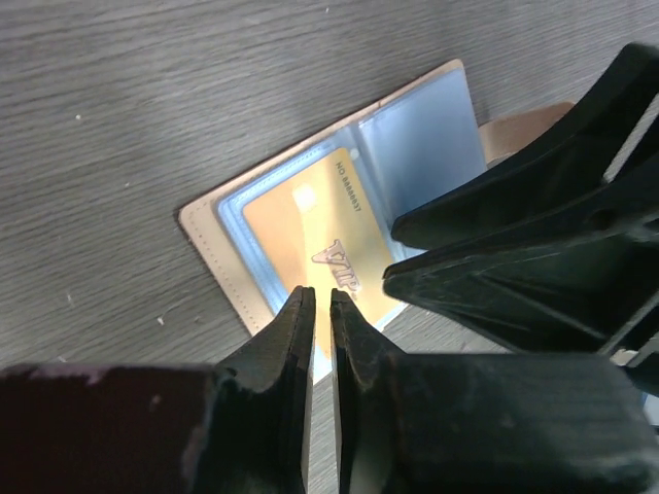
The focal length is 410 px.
The spot at pixel (47,105) — depth? Round it. Don't use digits.

Thirteen centimetres.

Report the depth value at the yellow-orange credit card at pixel (315,232). Round it. Don't use digits.

Eighteen centimetres.

Depth of the spot at pixel (126,145) from the viewer? Round it. Don't use digits.

Fourteen centimetres.

The spot at pixel (352,215) is it farther from camera than the spot at pixel (62,345)?

Yes.

Give an estimate of the distance between the spot at pixel (62,345) and the yellow-orange credit card at pixel (315,232). Round it. Don't use digits.

Eleven centimetres.

which is deeper the spot at pixel (499,290) or the spot at pixel (326,217)

The spot at pixel (326,217).

